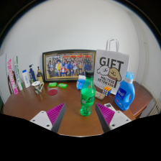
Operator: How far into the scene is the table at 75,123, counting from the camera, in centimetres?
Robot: 26.2 centimetres
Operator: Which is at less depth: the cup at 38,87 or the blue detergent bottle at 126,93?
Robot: The blue detergent bottle
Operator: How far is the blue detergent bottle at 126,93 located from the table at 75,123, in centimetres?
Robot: 33.2 centimetres
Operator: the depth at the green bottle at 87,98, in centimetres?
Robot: 24.6 centimetres
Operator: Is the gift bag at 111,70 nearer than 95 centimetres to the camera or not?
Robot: Yes
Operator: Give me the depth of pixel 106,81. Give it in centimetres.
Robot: 51.8 centimetres
